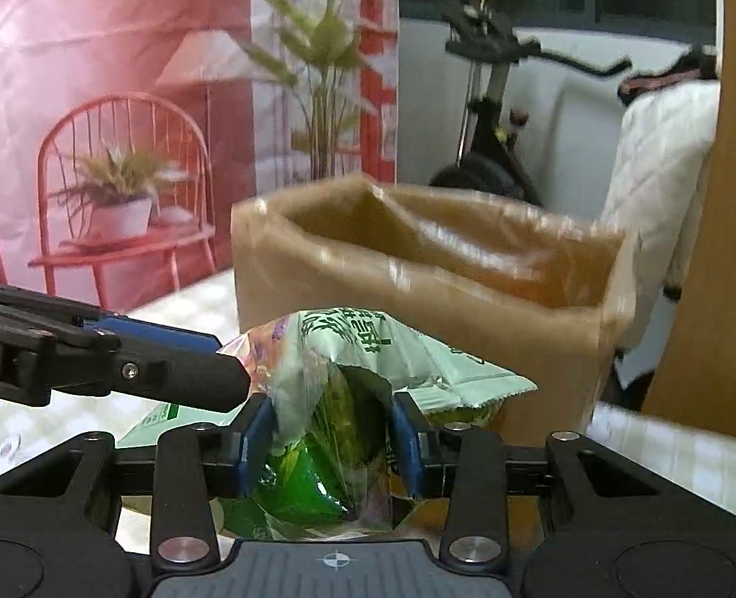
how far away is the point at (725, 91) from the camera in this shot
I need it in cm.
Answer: Approximately 47.5 centimetres.
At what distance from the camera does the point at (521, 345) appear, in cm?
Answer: Maybe 27.0 centimetres.
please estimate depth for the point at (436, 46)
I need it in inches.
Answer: Somewhere near 62.9 inches.
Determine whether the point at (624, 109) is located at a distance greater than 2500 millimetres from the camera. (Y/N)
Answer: N.
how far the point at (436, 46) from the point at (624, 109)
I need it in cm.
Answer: Roughly 72.4 centimetres.
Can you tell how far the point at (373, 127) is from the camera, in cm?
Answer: Looks like 125.8 centimetres.
